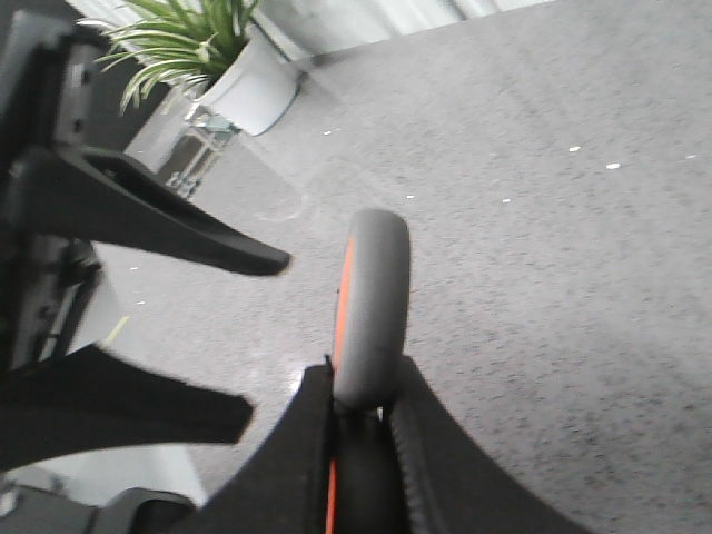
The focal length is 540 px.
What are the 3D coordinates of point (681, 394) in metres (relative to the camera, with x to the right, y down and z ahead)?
(0.172, 0.074, 0.295)

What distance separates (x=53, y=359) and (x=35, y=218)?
44 mm

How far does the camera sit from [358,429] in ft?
0.31

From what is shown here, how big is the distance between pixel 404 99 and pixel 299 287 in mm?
297

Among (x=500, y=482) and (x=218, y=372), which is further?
(x=218, y=372)

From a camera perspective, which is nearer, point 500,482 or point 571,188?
point 500,482

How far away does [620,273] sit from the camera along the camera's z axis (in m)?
0.36

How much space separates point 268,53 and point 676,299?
36.88 inches

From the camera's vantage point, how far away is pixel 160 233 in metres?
0.18

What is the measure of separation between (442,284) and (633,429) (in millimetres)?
202

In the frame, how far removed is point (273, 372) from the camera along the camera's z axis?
0.58 m

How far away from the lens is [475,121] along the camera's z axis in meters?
0.58

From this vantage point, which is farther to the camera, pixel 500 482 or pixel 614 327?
pixel 614 327

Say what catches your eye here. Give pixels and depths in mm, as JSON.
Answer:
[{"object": "potted plant", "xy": [240, 66], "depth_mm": 1019}]

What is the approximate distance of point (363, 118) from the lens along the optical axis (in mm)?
795

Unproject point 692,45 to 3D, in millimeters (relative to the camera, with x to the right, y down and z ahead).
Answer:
(263, -167, 434)

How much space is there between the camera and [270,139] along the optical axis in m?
1.04

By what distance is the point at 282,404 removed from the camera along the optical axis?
533mm
